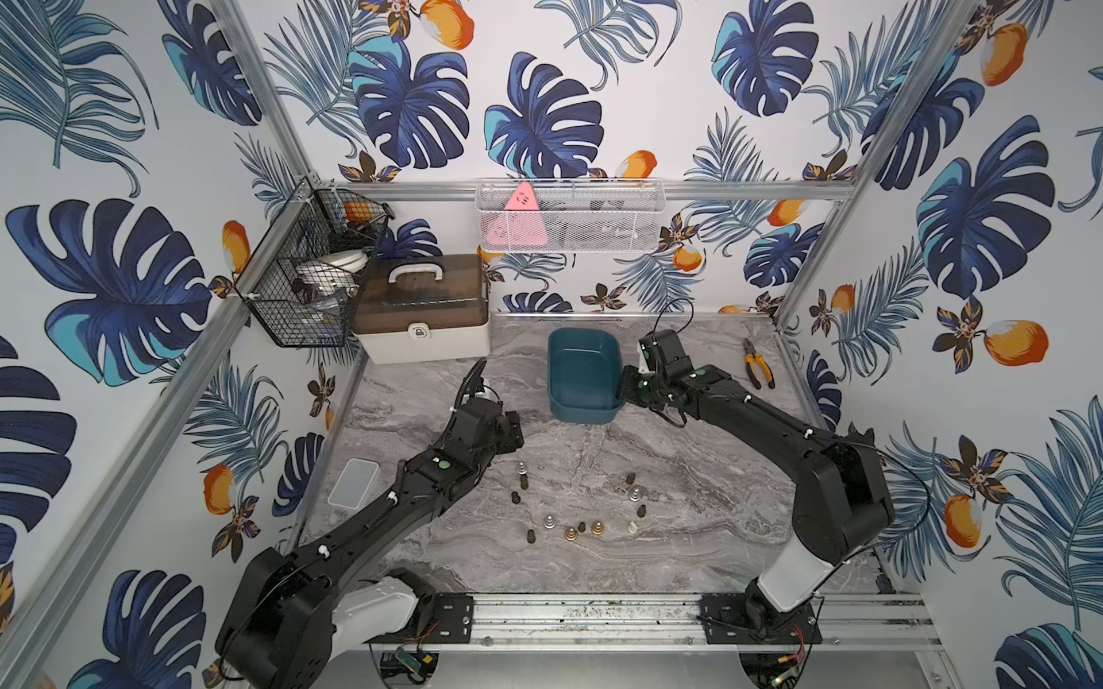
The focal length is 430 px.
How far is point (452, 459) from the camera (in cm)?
64.5
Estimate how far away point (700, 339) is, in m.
1.20
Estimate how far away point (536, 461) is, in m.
0.96
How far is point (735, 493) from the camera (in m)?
0.91
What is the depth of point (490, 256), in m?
1.13
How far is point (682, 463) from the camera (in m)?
0.96
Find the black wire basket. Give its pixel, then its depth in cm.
(304, 274), 81.6 cm
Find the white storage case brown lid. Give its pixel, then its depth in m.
(423, 308), 1.032 m
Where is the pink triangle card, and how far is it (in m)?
(525, 231), 0.900 m
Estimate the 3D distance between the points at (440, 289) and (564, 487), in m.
0.56
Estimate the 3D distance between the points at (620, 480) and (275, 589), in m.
0.66
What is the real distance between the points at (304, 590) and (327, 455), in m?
0.65
